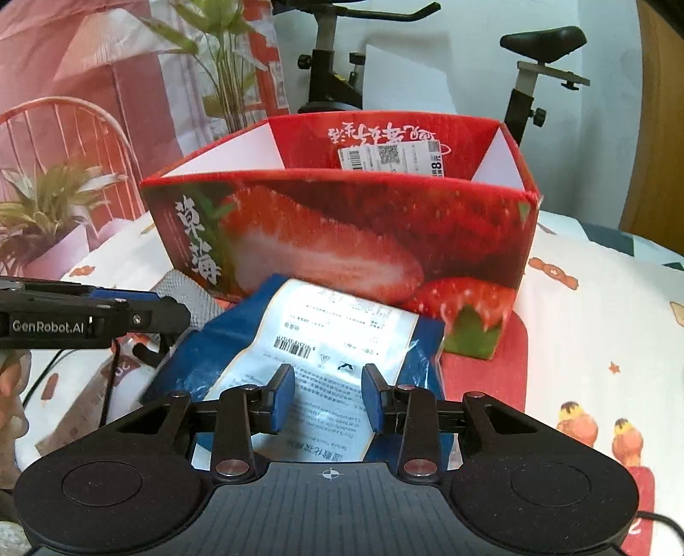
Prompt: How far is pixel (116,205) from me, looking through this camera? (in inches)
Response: Approx. 19.0 inches

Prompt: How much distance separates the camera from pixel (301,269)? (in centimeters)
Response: Approx. 22.5 centimeters

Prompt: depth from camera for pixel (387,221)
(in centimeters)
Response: Approx. 17.2 centimeters

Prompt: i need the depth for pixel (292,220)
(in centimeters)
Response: Approx. 19.9 centimeters

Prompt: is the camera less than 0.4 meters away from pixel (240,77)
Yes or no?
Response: No

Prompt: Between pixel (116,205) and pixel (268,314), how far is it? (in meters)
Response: Approx. 0.490 meters

